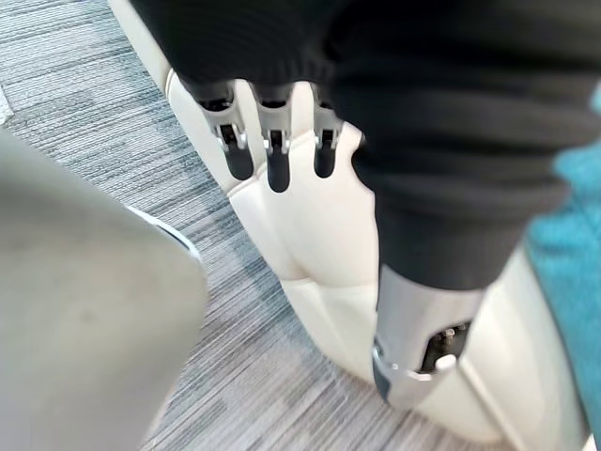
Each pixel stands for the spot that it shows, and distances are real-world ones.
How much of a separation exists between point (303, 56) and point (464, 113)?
0.04 m

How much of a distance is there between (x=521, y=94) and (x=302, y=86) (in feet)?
0.93

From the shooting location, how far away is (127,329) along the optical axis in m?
0.14

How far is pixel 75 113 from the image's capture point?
516 mm

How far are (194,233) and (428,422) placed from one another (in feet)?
2.70

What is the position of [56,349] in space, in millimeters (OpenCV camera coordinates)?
(-109, 50, 123)

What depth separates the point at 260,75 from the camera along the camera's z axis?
0.07 metres

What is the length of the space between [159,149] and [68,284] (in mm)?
517

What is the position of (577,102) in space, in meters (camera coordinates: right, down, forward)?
(0.044, -0.021, 0.046)

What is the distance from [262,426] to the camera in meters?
0.60

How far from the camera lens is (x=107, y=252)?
0.14 m

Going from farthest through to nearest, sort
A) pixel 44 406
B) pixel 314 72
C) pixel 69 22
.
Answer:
pixel 69 22 → pixel 44 406 → pixel 314 72

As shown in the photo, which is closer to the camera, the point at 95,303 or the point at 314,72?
the point at 314,72

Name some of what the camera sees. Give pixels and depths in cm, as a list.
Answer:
- dark ribbed cover [254,42]: 6.3 cm
- sofa [310,234]: 37.5 cm

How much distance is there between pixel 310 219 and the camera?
0.36 meters

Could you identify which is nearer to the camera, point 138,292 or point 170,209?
point 138,292

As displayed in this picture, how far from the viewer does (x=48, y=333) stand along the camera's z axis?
0.400ft

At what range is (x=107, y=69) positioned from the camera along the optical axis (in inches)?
21.57
